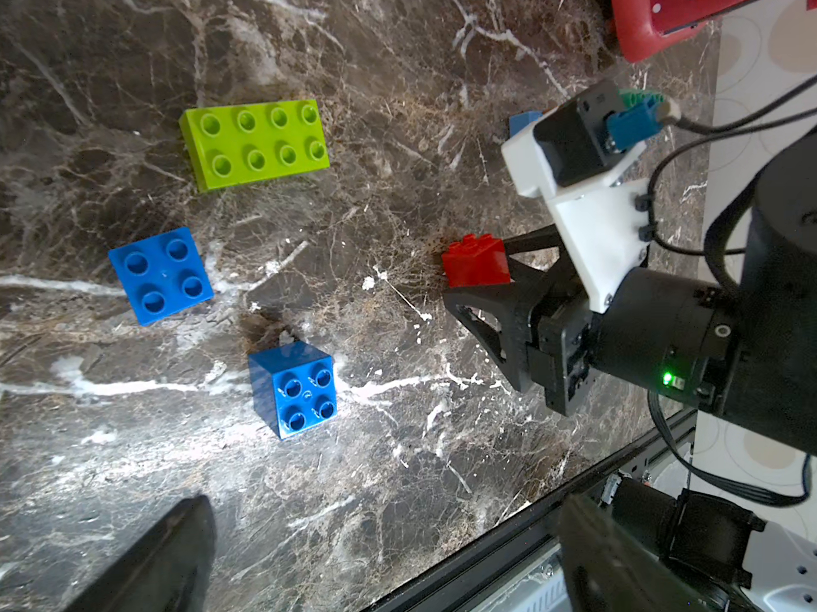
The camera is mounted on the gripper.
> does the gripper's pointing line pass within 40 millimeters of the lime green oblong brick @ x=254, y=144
No
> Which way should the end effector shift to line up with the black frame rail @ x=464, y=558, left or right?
Right
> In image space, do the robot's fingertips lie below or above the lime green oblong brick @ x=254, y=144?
Below
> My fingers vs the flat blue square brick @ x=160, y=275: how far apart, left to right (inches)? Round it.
4 inches to the left
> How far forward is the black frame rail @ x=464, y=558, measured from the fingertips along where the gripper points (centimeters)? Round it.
About 15 centimeters
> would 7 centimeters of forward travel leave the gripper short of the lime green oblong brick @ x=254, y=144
Yes
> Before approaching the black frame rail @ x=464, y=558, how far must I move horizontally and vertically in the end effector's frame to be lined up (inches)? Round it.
3 inches to the right, then 10 inches down
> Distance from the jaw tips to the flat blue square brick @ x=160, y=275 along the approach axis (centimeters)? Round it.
About 9 centimeters
